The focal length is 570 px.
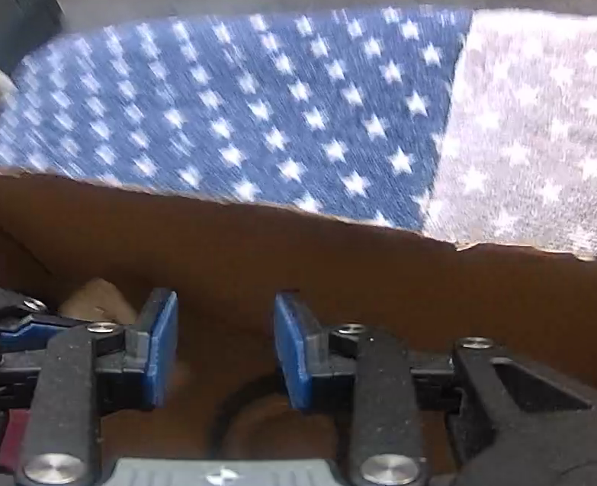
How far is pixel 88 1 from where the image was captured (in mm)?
1518

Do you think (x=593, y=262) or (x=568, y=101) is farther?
(x=568, y=101)

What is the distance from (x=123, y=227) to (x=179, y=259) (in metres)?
0.026

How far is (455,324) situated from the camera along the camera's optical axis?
17.5 cm

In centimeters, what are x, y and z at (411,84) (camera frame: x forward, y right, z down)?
(34.0, 7.2, -9.6)

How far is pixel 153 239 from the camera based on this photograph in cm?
22.4

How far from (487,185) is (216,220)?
6.77 inches

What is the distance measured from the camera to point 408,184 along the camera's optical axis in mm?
314

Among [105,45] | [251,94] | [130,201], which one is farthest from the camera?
[105,45]

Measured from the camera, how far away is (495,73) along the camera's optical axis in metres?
0.331

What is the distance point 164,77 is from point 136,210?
0.232 metres

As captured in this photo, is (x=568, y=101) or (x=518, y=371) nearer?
(x=518, y=371)

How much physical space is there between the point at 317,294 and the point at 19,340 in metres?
0.102

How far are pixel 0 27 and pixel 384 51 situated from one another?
1237mm

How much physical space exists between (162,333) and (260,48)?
12.72 inches

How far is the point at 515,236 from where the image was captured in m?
0.282

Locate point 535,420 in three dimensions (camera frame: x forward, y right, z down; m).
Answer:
(0.070, 0.033, 0.025)

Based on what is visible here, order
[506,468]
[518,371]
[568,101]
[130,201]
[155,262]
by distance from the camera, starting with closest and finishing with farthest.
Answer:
[506,468] < [518,371] < [130,201] < [155,262] < [568,101]

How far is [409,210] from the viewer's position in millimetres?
307

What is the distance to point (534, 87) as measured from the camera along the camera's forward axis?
0.320 metres

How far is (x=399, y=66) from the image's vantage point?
1.141 feet

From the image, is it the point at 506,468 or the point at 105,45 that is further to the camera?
the point at 105,45

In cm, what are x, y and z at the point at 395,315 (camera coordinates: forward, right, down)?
(18.2, 3.1, 2.4)
